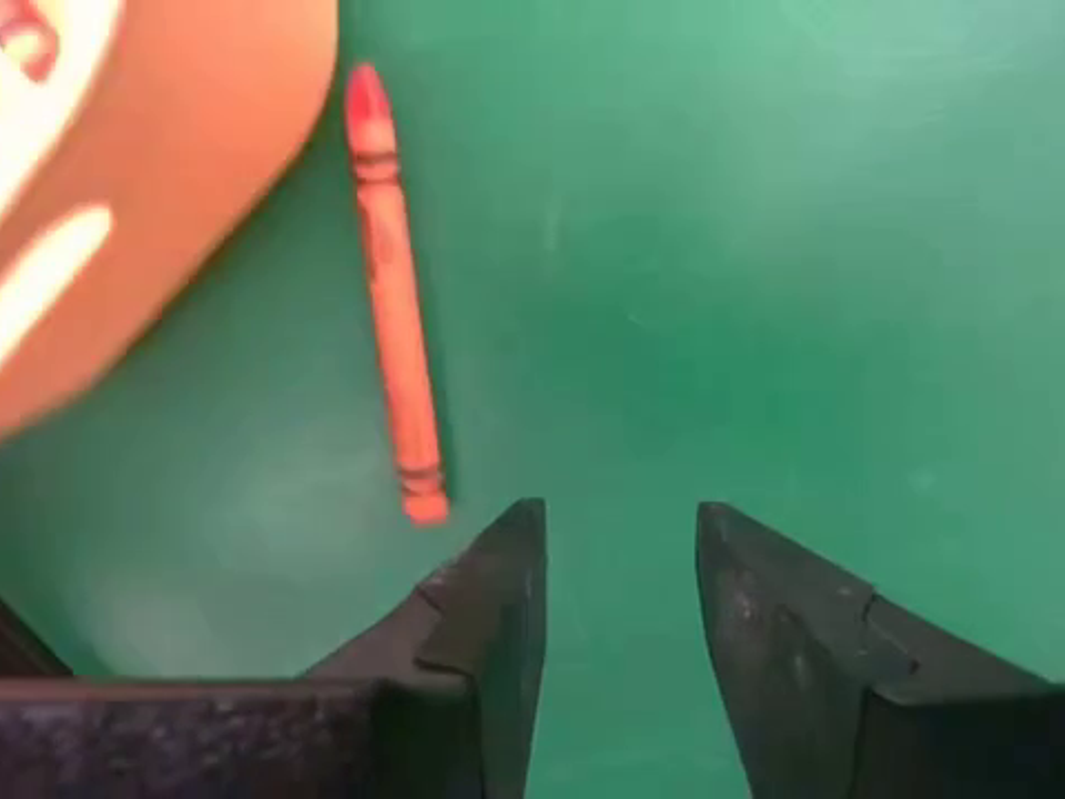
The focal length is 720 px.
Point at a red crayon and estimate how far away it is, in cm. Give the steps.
Pixel: (389, 334)
Endpoints: (361, 66), (426, 525)
Size in pixels = sqrt((426 - 361)^2 + (525 - 66)^2) = 464 px
True size ≈ 9.0 cm
Depth = focal length * true size / size in pixels = 720 * 9.0 / 464 = 14.0 cm
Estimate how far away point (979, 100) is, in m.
0.12
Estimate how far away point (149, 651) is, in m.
0.17
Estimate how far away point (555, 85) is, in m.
0.13
